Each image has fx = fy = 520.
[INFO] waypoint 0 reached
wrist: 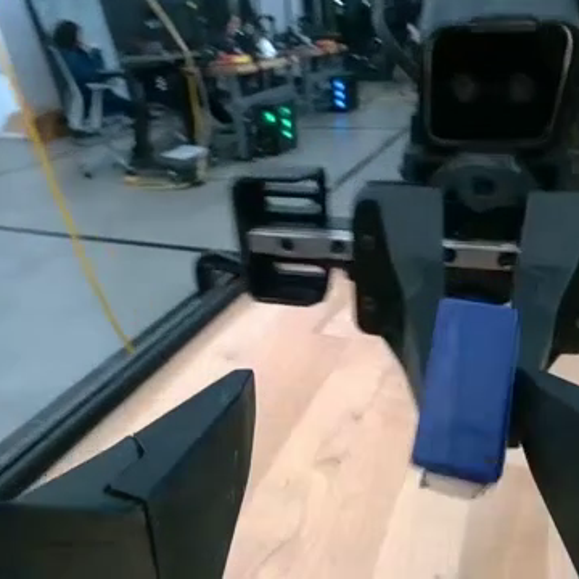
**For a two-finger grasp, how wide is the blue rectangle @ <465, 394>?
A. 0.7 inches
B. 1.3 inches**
A. 0.7 inches

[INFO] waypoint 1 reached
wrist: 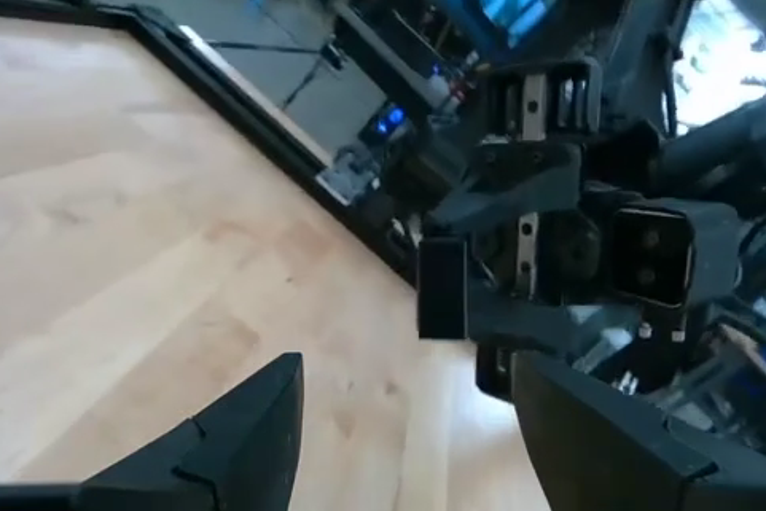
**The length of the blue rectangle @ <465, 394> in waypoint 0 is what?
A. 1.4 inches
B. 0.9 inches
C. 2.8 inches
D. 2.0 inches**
A. 1.4 inches

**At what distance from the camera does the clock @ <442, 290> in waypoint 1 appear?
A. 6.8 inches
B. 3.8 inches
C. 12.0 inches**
A. 6.8 inches

